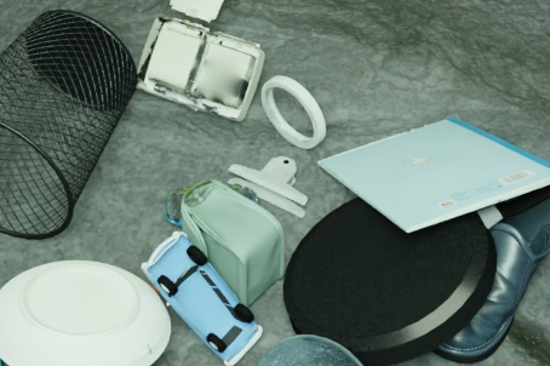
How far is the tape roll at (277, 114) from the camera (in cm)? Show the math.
Edge pixels: (269, 78), (318, 145)
Real size: about 9.6 cm
Size in the image = sqrt((318 - 269)^2 + (145 - 78)^2) = 83 px
Focal length: about 1110 px
Distance = focal length * real size / size in the image = 1110 * 9.6 / 83 = 128.4 cm
